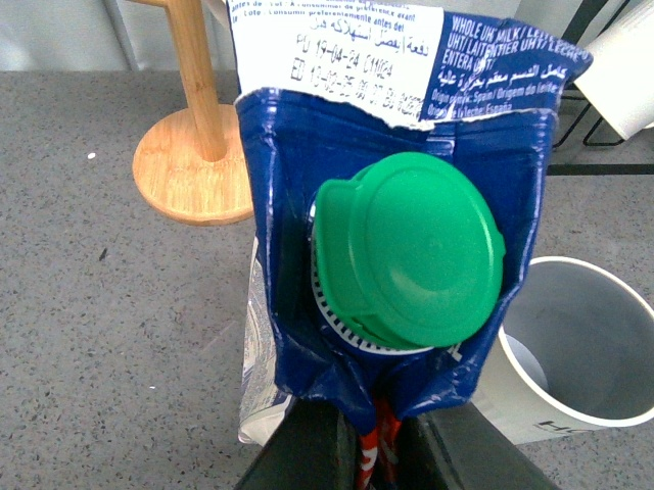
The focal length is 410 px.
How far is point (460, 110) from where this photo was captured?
72 millimetres

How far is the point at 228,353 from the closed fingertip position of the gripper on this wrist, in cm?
18.2

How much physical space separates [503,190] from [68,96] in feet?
1.432

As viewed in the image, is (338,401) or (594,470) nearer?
(338,401)

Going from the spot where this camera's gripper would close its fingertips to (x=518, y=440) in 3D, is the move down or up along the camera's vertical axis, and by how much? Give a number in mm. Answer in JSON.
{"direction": "down", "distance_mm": 87}

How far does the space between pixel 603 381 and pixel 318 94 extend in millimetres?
233

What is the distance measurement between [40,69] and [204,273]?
0.294 m

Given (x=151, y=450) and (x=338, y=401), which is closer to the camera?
(x=338, y=401)

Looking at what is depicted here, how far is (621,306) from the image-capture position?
0.202 metres

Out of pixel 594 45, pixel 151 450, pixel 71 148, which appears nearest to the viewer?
pixel 151 450

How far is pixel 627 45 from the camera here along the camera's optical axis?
0.948ft

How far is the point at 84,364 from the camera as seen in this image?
249 millimetres

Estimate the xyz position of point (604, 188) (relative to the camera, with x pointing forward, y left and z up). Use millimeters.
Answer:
(380, -261, 59)

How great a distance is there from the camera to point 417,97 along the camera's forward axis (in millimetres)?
72

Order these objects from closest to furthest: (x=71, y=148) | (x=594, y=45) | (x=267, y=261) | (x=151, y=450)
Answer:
(x=267, y=261), (x=151, y=450), (x=594, y=45), (x=71, y=148)

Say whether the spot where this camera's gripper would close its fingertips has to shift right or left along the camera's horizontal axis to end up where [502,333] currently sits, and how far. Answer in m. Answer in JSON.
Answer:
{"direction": "right", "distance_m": 0.067}

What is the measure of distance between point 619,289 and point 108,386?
28.7cm

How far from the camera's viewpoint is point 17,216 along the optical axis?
30.4 cm

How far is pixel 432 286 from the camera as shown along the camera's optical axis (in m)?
0.059

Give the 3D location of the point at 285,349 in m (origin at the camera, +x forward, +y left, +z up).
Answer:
(0.064, 0.006, -0.016)

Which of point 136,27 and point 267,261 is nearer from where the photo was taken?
point 267,261

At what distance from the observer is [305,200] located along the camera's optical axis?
0.068m

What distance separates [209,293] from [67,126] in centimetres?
21.9

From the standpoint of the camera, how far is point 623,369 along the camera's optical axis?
203mm

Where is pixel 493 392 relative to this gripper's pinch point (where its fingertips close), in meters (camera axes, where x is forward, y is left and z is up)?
(0.092, -0.069, -0.049)

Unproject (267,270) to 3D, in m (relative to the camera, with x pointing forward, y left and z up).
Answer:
(0.061, 0.009, -0.003)
